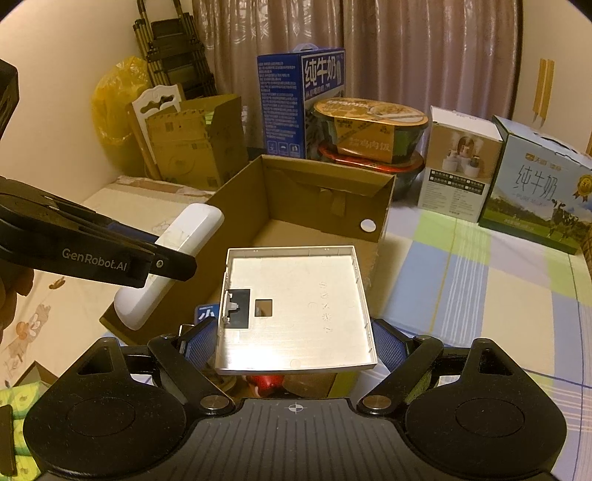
### Which is at a greater distance from the camera, the white tray or the box at [465, 144]?
the box

### How wide do my fingers need to spread to hold the white tray? Roughly is fine.
8 centimeters

### The tall blue carton — depth? Roughly is fine.
41 centimeters

